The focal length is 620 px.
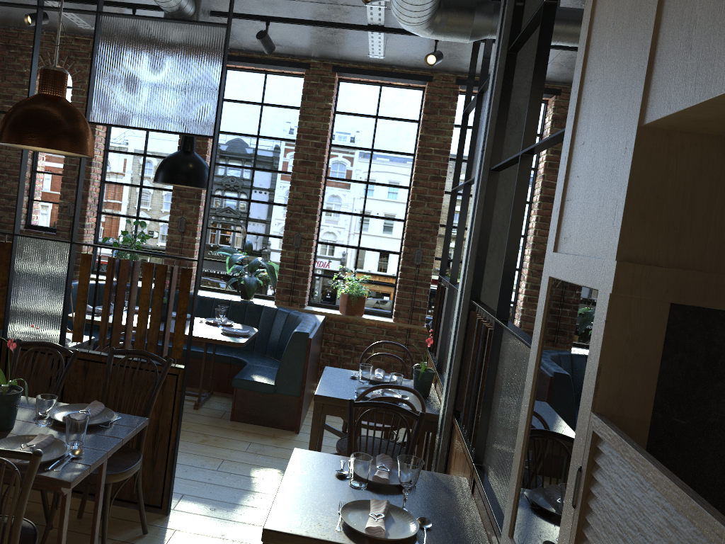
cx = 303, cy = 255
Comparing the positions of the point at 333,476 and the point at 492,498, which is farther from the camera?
the point at 333,476

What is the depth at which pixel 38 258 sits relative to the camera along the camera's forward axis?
350cm

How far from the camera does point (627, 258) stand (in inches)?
51.4

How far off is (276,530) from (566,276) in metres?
1.18

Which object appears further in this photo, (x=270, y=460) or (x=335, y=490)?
(x=270, y=460)

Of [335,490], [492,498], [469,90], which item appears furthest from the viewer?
[469,90]

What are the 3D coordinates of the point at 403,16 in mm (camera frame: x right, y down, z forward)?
(555, -1327, 3461)

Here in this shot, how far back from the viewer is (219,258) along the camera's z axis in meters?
6.73

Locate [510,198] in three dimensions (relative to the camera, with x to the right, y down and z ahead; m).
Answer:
(1.04, -0.29, 3.15)

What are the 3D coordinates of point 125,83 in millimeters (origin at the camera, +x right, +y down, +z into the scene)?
(-969, -936, 3397)

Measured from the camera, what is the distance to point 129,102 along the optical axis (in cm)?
340

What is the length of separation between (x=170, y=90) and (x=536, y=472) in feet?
8.59

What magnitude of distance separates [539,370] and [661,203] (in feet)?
2.15

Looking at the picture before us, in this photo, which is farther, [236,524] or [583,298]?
[236,524]

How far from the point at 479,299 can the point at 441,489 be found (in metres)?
1.05

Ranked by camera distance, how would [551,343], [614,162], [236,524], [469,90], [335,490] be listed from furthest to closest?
[469,90] → [236,524] → [335,490] → [551,343] → [614,162]

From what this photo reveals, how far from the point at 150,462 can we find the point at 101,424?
86cm

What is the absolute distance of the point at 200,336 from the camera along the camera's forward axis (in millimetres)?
5085

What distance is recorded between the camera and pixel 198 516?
3.49 m

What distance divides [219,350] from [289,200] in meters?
1.64

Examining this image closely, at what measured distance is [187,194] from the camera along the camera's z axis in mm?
6442

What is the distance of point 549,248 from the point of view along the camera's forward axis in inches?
71.9

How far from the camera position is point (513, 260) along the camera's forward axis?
2.47 m
